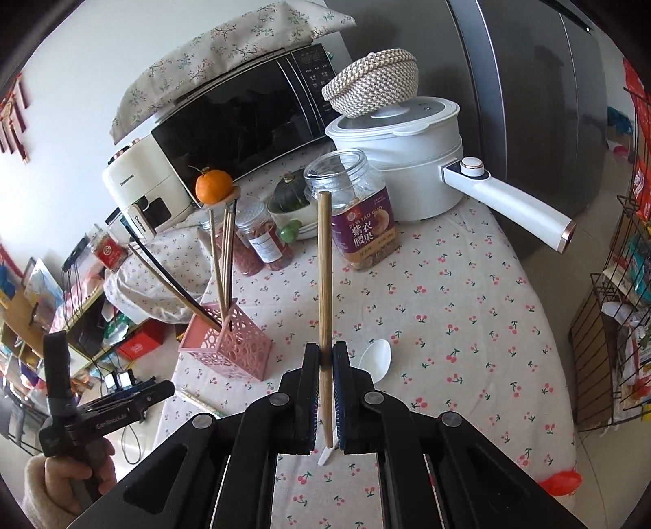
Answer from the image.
[request] Along the viewing direction, how far away is the point at 315,115 (mm)? No need to be exact.
[reply] 487 mm
[request] ok so the point at 263,213 and the point at 218,432, which one is further away from the camera in this shot
[reply] the point at 263,213
[request] I'm trying to tell which is farther from the camera, the point at 280,449 or the point at 245,118.
[reply] the point at 245,118
[request] Distance of the point at 276,328 from the lens (mm)? No need to be exact.
[reply] 372 mm
[request] The point at 276,328 from the point at 263,213, distance (mm)? No need to be exact.
[reply] 182 mm
[request] Determine the distance from the point at 315,115 to the point at 218,432. (Unit: mm) No need to be exact.
[reply] 613 mm
